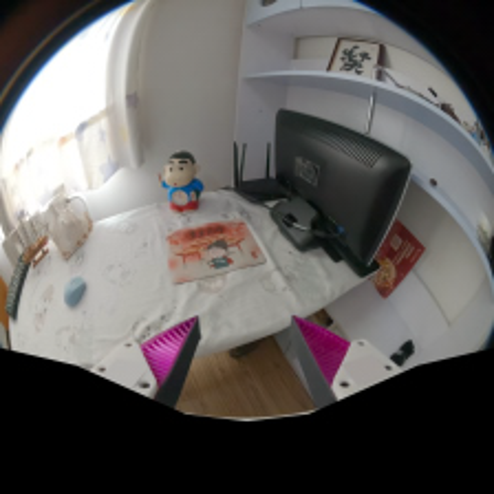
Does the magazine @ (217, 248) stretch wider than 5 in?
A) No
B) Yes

B) Yes

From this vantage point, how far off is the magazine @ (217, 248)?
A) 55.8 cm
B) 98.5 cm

A) 55.8 cm

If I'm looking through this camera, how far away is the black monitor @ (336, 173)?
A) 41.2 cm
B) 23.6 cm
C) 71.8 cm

A) 41.2 cm

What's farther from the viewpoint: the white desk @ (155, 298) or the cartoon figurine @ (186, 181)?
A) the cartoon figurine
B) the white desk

A) the cartoon figurine

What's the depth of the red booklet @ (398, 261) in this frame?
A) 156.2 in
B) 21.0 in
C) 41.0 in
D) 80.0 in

B) 21.0 in

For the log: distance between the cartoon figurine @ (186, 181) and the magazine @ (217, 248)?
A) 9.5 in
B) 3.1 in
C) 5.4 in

A) 9.5 in

